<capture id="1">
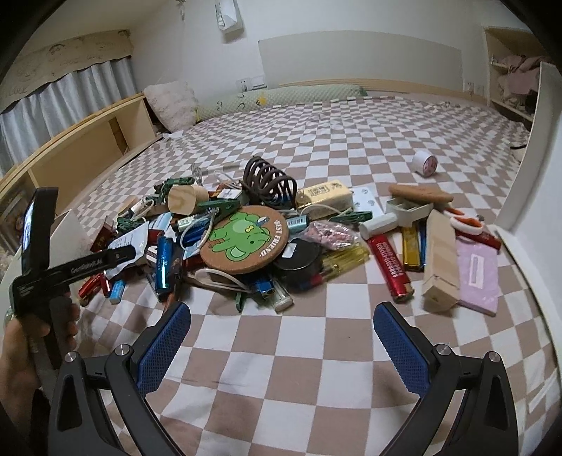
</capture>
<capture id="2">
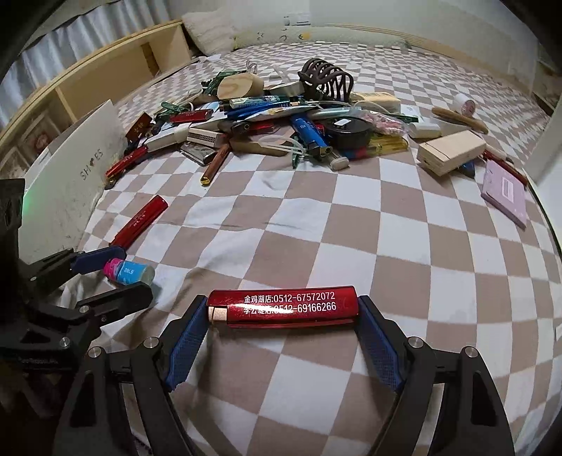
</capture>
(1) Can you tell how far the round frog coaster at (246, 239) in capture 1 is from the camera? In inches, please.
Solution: 8.7
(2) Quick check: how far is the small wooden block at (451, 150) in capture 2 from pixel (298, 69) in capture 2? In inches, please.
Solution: 17.8
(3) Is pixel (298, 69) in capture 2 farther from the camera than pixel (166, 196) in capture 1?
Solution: Yes.
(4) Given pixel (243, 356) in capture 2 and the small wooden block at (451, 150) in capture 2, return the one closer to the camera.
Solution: pixel (243, 356) in capture 2
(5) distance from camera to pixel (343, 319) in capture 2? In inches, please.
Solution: 4.1
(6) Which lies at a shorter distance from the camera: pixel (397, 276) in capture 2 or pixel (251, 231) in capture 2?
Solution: pixel (397, 276) in capture 2
